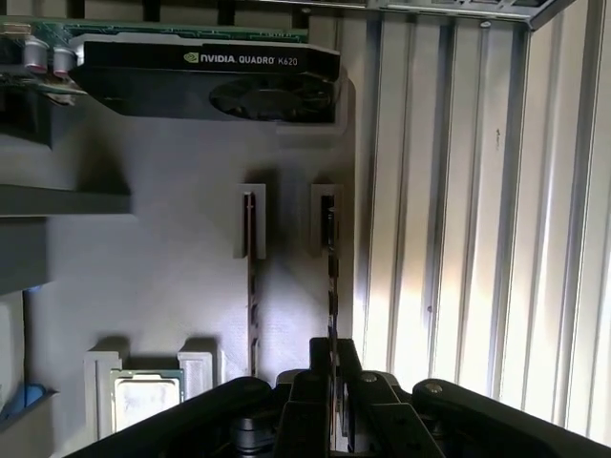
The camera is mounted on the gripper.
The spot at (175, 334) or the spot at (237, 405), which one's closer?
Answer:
spot at (237, 405)
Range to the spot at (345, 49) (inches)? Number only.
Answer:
8
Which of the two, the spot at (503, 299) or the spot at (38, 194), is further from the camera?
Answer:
spot at (503, 299)
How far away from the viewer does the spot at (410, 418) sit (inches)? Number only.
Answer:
4
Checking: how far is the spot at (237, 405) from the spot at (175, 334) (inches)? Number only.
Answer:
5
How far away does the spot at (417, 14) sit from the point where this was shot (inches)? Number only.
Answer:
8
